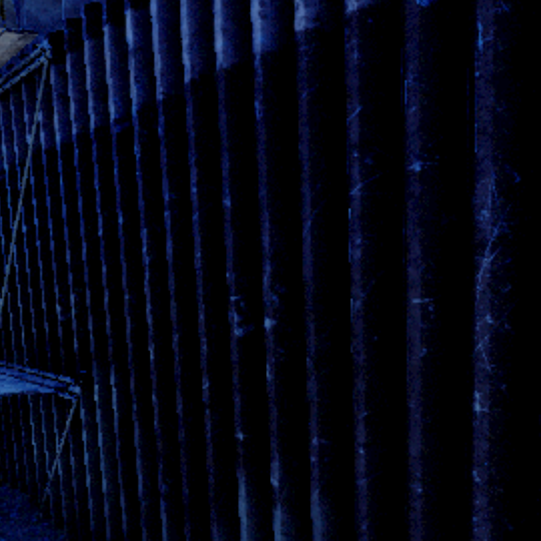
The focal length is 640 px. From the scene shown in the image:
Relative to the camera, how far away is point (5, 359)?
10.7m

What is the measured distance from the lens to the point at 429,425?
3.87 metres

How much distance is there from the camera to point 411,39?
3.97 metres

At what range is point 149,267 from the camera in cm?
669

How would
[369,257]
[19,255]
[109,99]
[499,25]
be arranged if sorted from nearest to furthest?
[499,25] < [369,257] < [109,99] < [19,255]

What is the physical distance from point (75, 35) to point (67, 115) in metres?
0.89

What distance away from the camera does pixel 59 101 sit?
8316 millimetres

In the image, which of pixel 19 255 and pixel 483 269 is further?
pixel 19 255

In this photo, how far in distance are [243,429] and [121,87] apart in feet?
12.4

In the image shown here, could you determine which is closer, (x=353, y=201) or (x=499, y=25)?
(x=499, y=25)

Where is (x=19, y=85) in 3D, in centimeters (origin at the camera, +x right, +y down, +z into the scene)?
(-328, -235, 950)

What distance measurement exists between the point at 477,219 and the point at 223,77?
9.02 feet

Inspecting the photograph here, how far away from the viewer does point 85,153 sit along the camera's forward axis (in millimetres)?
7893

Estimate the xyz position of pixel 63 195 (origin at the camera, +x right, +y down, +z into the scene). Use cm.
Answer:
(-245, -82, 833)

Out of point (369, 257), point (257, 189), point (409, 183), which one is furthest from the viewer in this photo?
point (257, 189)

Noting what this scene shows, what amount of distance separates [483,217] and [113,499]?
6162mm

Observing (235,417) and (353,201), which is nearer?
(353,201)

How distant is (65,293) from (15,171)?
7.47 feet

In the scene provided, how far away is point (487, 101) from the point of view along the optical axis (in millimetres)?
3539

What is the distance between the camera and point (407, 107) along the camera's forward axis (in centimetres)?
399

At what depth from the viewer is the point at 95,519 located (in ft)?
26.9

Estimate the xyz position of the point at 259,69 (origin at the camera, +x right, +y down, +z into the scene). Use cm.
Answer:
(-4, -145, 515)

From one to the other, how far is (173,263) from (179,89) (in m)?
1.56
